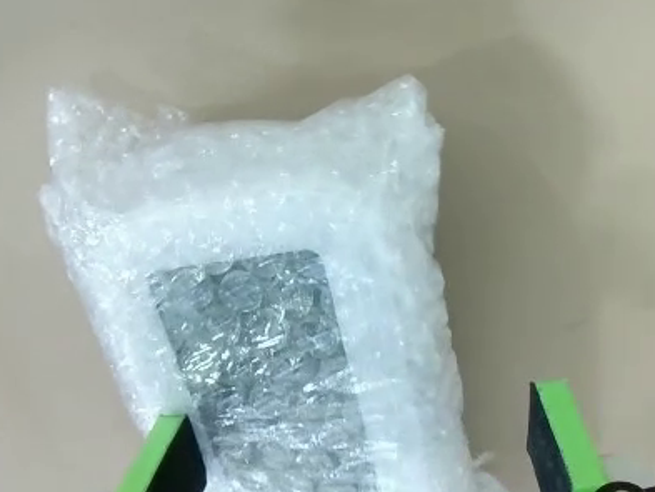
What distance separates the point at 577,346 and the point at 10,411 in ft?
0.729

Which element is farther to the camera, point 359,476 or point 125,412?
point 125,412

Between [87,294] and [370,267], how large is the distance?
0.217 ft

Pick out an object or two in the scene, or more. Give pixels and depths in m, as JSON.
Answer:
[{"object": "flat bubble-wrapped clock", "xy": [269, 364], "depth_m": 0.132}]

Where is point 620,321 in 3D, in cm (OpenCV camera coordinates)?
(9.5, 2.5, 18.0)

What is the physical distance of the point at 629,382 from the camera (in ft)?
0.617

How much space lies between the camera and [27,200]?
0.614 feet

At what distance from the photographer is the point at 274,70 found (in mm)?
163

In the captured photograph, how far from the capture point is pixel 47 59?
0.168 m

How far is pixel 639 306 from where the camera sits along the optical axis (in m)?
0.177

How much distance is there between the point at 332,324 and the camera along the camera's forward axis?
4.98 inches

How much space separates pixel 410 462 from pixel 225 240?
0.228 feet

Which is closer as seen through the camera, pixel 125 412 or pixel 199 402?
pixel 199 402

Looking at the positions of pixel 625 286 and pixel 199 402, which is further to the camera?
pixel 625 286

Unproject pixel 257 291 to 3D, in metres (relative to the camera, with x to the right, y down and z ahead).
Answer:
(-0.015, 0.009, 0.125)

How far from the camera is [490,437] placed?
0.202m

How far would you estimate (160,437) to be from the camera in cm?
13.1

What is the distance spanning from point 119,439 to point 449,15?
0.193 meters
